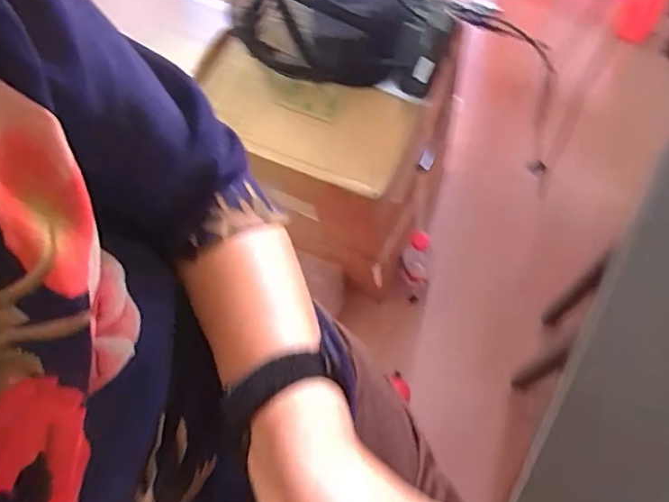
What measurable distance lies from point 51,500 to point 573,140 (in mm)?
1022

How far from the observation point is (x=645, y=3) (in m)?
1.060

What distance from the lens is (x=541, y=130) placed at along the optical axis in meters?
1.041

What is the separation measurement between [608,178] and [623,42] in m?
0.429

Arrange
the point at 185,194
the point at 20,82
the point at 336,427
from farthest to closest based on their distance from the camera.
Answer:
1. the point at 185,194
2. the point at 336,427
3. the point at 20,82

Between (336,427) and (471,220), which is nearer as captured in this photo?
(336,427)

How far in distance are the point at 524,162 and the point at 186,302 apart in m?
0.917

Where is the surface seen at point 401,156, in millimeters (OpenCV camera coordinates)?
(86, -120, 667)

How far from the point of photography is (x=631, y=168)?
95.1 centimetres

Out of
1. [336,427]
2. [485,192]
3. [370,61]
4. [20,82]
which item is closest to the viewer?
[20,82]

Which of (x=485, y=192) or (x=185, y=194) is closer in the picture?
(x=185, y=194)

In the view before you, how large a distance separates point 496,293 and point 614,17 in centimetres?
65.9

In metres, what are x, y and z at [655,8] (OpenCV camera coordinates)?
(0.675, -0.508, 1.058)

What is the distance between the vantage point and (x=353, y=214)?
0.791 m

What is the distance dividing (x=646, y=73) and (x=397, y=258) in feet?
2.552

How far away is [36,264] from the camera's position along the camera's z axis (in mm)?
194

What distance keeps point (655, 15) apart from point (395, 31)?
748 millimetres

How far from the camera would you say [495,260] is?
3.620ft

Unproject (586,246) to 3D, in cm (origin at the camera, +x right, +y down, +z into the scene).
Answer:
(50.2, -1.0, 101.0)

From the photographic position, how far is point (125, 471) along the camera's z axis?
267 millimetres

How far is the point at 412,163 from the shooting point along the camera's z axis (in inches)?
26.53

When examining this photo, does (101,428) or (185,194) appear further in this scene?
(185,194)

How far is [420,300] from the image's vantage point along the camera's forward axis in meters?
1.068
